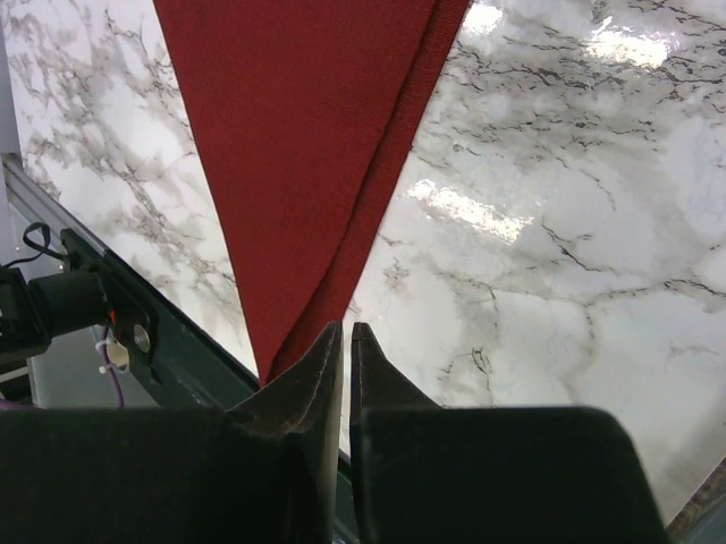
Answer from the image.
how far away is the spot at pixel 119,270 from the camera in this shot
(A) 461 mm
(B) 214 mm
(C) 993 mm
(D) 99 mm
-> A
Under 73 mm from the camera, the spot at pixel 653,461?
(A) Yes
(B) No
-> B
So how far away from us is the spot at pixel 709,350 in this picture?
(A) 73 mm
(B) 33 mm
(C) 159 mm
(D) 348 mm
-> C
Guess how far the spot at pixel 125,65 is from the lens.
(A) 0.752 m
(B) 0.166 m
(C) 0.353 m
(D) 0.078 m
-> C
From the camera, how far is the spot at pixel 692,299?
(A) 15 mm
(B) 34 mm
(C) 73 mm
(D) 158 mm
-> D
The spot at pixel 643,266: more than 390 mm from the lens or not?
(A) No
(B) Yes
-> A
